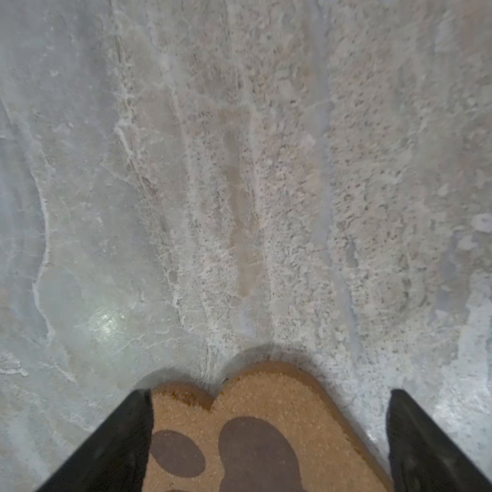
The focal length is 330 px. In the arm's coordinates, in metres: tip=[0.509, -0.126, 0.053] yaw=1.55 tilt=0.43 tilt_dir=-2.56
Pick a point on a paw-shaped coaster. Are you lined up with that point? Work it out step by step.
Paw-shaped coaster: pixel (270, 438)
Going straight down, the gripper lands at: (277, 357)
Gap right in the picture: about -0.002 m
Gap up in the picture: about -0.029 m
Picture right, in the arm's axes = (cos(yaw), sin(yaw)) = (cos(1.55), sin(1.55)) = (0.021, 1.000)
Picture up, in the arm's axes = (-sin(yaw), cos(yaw)) = (-1.000, 0.021)
Move = gap right * picture right + gap up * picture up = -0.002 * (0.021, 1.000) + (-0.029) * (-1.000, 0.021) = (0.029, -0.003) m
New position = tip + move = (0.509, -0.126) + (0.029, -0.003) = (0.538, -0.129) m
Length of the move = sqrt(0.029^2 + (-0.003)^2) = 0.029 m
Lined up (within 0.02 m)? 0.029 >= 0.02, so no
